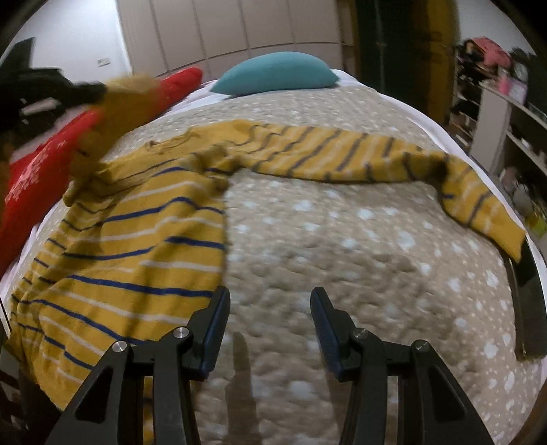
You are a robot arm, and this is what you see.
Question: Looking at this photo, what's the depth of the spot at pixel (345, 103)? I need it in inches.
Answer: 17.6

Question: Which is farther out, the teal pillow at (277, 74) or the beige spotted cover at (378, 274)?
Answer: teal pillow

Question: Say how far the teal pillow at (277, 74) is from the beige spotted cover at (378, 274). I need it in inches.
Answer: 30.3

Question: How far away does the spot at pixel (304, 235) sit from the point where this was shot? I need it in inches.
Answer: 7.2

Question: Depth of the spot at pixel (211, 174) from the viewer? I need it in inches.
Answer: 9.4

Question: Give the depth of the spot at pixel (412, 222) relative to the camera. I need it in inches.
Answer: 6.8

